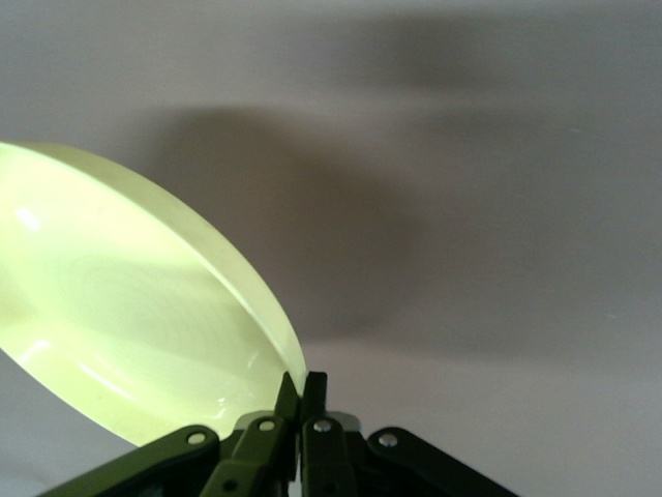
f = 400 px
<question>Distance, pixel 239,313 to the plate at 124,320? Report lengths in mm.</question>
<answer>63 mm</answer>
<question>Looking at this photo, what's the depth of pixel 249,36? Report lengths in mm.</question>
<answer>213 mm</answer>
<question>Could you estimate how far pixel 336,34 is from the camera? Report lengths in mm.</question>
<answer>206 mm</answer>
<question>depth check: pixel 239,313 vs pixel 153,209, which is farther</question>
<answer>Pixel 239,313</answer>
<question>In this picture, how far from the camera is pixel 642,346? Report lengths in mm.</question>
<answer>273 mm</answer>
